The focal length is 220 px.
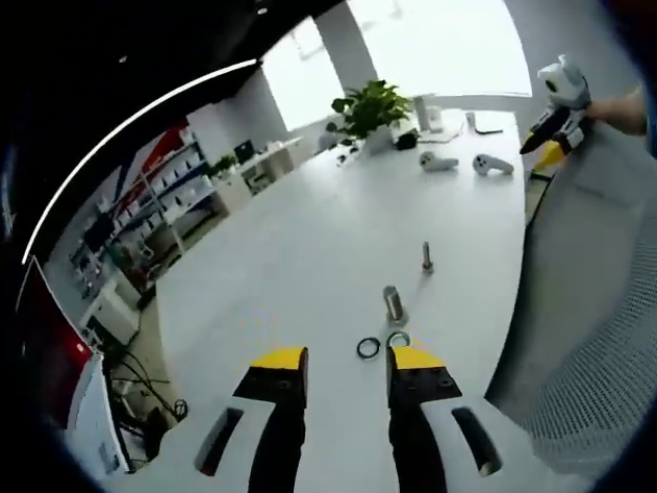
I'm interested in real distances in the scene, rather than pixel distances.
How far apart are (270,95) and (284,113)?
23.51 inches

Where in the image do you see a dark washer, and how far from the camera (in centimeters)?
(368,348), 27.7 centimeters

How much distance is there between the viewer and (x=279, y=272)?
494 mm

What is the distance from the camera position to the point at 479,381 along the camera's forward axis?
17.5cm

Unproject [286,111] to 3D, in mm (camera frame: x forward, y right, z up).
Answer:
(3717, -863, 2663)

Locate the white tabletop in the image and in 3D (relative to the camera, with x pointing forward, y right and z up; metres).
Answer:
[309,236], at (0.570, -0.048, 0.027)

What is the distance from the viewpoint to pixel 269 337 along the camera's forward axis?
355mm

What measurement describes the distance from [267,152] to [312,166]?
2.589 meters

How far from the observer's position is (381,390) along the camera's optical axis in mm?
223

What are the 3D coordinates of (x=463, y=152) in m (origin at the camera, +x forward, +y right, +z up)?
(0.654, 0.496, 0.354)

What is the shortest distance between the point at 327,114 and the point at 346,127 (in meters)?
2.795

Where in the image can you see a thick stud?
[394, 303]

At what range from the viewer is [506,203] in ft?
1.216

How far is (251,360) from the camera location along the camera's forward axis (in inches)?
12.89

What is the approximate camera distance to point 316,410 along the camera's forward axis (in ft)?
0.750

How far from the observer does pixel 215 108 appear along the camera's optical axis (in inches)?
169.41

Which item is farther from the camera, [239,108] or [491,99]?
[239,108]

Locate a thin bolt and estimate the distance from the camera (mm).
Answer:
(426, 256), 315 mm

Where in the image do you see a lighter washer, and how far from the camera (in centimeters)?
[399, 339], 26.8 centimeters

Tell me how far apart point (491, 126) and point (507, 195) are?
32.67 inches

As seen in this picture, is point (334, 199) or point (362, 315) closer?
point (362, 315)
